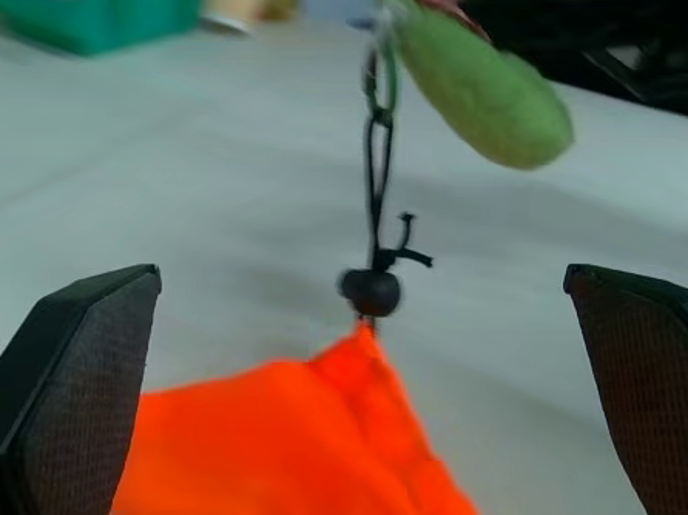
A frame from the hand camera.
(1) Determine the additional camera distance of the surface at (349, 430) over the surface at (90, 455).
Solution: 11.2 centimeters
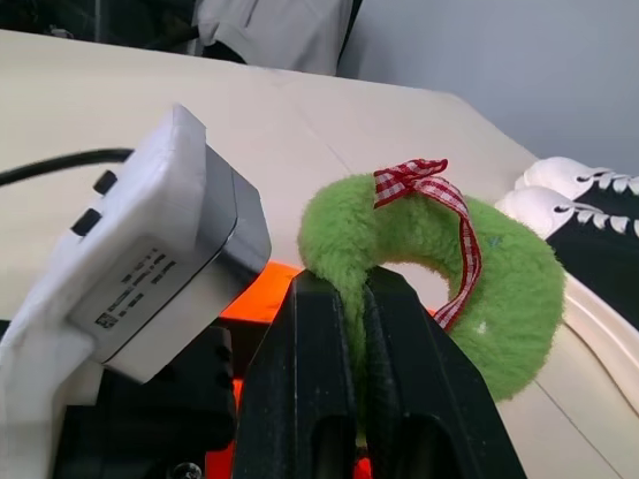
(2) Determine the additional camera distance of the surface at (623, 457) over the surface at (449, 202).
Solution: 18.7 centimeters
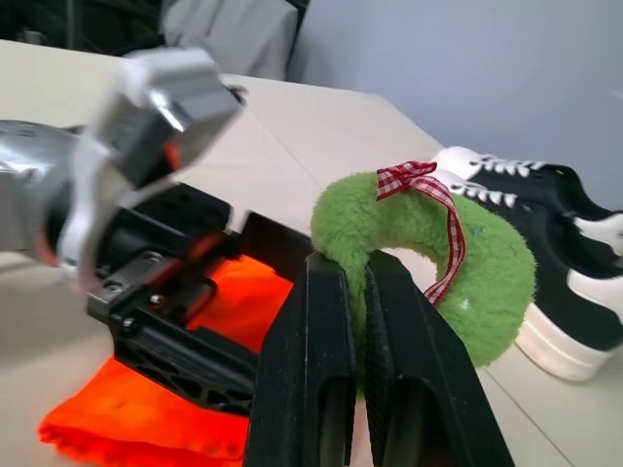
(3) Determine the additional camera distance of the surface at (57, 404) over the surface at (497, 256).
Solution: 10.1 centimeters
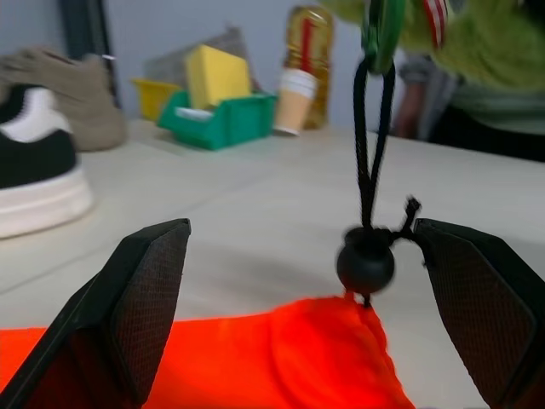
(4) Determine the additional camera distance of the surface at (85, 268) over the surface at (129, 248).
Solution: 15.1 centimeters
